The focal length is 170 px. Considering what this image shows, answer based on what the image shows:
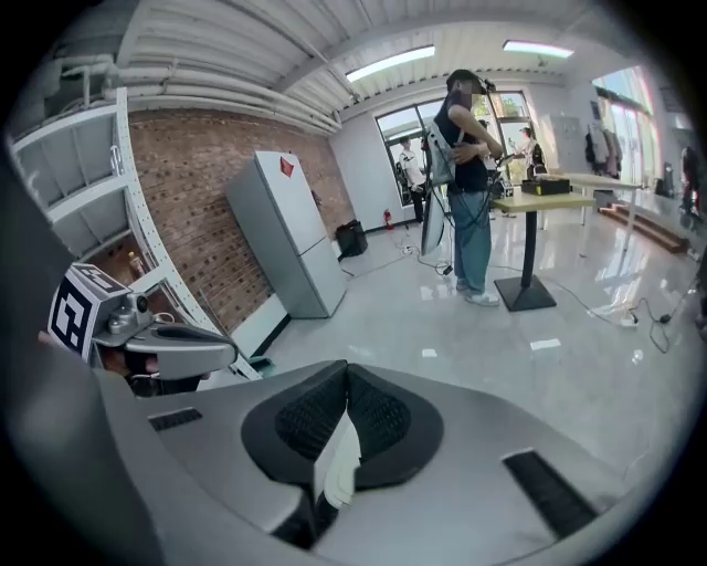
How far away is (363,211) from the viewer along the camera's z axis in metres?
3.726

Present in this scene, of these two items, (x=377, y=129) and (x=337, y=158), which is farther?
(x=337, y=158)

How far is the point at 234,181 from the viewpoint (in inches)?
42.17

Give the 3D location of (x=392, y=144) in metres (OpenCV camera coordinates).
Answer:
(0.937, -2.954, 2.944)

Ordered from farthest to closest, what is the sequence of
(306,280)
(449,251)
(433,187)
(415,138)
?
(415,138)
(449,251)
(306,280)
(433,187)

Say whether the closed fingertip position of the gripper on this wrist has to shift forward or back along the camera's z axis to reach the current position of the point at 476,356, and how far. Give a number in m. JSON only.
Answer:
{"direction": "forward", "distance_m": 0.627}

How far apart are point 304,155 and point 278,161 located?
5.422 ft

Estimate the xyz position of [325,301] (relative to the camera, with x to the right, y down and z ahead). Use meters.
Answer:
(-0.217, 0.185, 1.473)

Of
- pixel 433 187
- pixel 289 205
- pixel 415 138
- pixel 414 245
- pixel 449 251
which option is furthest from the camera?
pixel 415 138

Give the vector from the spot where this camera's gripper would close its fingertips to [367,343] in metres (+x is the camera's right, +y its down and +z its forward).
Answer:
(0.134, 0.392, 1.028)

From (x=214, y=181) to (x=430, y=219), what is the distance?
5.839 ft

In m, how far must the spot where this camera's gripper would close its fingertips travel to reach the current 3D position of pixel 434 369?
0.934

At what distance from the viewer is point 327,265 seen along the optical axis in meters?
1.559

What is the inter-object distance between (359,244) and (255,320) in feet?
6.409

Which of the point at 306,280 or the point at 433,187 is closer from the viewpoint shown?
the point at 433,187

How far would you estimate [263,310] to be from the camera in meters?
1.527

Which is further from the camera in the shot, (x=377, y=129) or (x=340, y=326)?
(x=377, y=129)

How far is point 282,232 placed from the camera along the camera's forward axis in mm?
1187

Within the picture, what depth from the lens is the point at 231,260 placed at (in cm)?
128.7

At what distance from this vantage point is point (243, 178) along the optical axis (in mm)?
1034

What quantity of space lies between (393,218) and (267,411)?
400.3cm

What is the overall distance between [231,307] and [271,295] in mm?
446

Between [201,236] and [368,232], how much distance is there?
3.456 m

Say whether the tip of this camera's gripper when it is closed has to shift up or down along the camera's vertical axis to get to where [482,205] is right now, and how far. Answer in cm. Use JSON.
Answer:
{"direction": "up", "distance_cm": 46.5}

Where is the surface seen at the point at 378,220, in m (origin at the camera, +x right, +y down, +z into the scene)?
(0.679, -1.415, 3.745)

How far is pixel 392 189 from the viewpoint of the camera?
3.326 meters

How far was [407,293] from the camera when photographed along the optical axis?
1462mm
